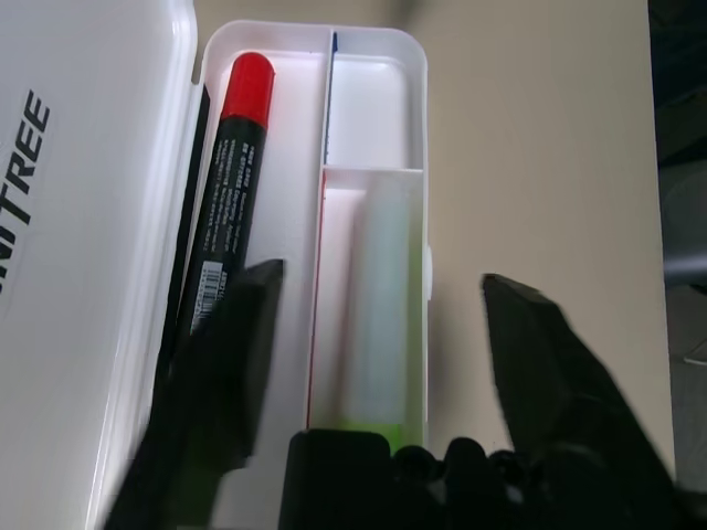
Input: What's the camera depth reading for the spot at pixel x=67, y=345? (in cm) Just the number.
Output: 11
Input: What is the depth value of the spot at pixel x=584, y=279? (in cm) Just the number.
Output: 16
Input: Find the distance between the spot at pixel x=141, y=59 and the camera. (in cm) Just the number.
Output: 14
